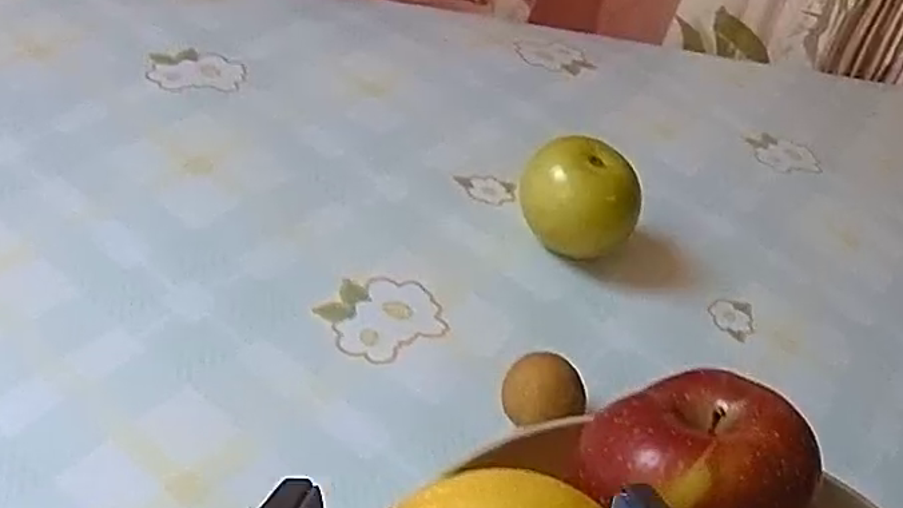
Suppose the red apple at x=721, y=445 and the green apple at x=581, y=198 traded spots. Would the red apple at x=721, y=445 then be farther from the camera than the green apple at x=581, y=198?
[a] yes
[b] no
[a] yes
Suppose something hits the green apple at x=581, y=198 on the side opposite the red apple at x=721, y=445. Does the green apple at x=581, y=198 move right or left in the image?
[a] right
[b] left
[a] right
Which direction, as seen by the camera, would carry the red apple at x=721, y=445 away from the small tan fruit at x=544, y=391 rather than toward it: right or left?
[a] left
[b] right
[b] right
